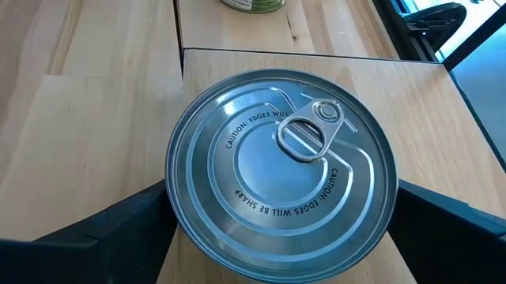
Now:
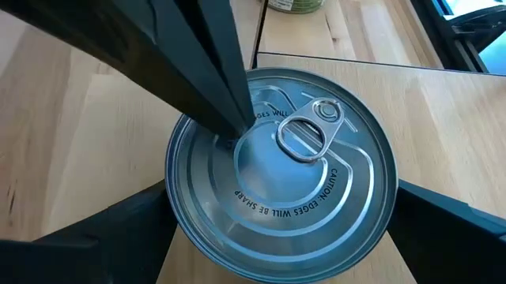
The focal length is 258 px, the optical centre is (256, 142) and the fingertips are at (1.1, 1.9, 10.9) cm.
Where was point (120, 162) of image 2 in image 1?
[70, 162]
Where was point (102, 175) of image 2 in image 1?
[50, 174]
